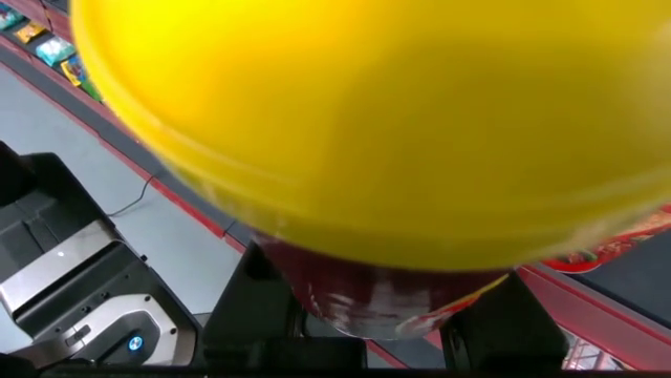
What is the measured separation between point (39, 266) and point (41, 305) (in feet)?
0.16

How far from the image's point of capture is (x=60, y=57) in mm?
1098

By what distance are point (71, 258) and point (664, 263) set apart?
0.60m

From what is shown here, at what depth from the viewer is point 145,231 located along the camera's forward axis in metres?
1.39

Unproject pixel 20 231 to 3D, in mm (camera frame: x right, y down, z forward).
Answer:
(-414, 54, 459)

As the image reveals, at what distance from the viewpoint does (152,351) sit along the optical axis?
1.325 feet

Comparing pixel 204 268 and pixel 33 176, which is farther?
pixel 204 268

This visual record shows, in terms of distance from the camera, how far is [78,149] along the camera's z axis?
1595 mm

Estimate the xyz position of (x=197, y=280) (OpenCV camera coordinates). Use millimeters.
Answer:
(-498, 335, 1277)

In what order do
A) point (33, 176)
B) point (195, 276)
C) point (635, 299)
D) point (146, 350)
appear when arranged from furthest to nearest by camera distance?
1. point (195, 276)
2. point (33, 176)
3. point (146, 350)
4. point (635, 299)

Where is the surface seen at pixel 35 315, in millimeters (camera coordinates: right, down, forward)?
(-353, 148, 411)

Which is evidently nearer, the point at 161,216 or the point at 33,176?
the point at 33,176

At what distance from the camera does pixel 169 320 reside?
0.41m

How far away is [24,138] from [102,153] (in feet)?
1.57

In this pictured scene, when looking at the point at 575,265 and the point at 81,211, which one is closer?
the point at 575,265

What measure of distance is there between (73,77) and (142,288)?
0.92 m

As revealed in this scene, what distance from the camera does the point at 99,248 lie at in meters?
0.45

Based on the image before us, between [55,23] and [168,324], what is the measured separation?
513 millimetres

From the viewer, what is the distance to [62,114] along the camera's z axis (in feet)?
5.54

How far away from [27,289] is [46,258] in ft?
0.13

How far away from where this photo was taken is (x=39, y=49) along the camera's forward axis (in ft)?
3.81

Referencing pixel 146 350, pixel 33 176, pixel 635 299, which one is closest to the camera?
pixel 635 299

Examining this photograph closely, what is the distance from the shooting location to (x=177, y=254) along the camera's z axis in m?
1.33
